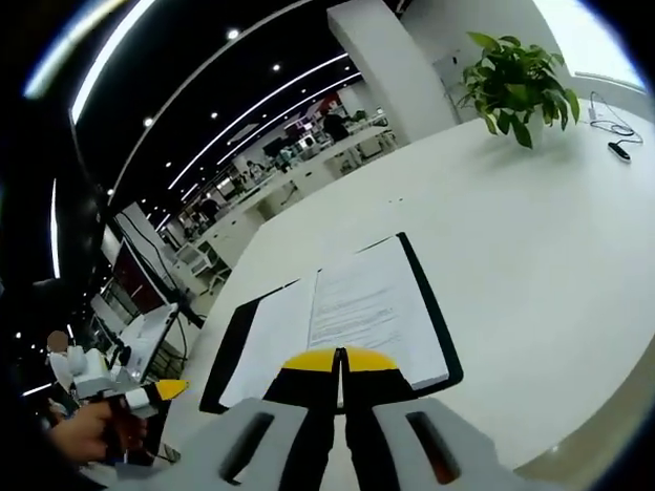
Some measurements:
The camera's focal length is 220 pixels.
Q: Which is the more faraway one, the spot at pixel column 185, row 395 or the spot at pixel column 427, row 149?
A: The spot at pixel column 427, row 149.
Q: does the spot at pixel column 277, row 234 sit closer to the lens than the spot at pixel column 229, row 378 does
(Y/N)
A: N.
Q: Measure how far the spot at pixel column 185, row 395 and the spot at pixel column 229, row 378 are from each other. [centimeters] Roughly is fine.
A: 19 cm.
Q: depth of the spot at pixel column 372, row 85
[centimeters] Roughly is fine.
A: 232 cm.
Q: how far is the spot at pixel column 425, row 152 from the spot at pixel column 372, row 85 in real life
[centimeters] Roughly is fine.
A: 233 cm.
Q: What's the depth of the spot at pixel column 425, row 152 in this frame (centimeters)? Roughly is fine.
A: 77 cm.
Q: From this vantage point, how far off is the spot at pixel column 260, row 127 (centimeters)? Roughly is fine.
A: 554 cm.
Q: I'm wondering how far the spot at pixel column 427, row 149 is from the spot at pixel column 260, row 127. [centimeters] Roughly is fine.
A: 609 cm.
